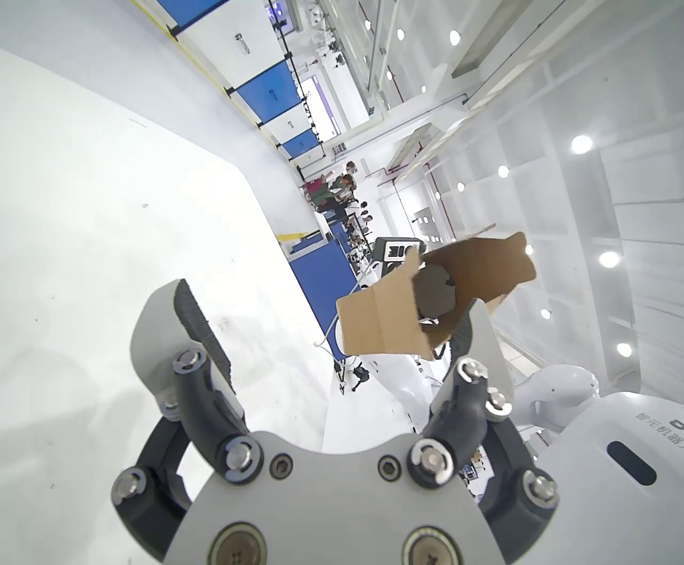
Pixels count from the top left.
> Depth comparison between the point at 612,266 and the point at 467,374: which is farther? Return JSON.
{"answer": "point at 612,266"}
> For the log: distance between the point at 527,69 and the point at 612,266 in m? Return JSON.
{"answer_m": 3.44}
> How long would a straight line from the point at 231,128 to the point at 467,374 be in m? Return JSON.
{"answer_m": 4.01}
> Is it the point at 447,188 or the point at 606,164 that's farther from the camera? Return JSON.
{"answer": "point at 447,188"}
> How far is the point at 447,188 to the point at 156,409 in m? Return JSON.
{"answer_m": 7.94}
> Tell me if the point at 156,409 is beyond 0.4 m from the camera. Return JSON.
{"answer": false}
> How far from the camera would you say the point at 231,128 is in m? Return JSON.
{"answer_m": 3.22}
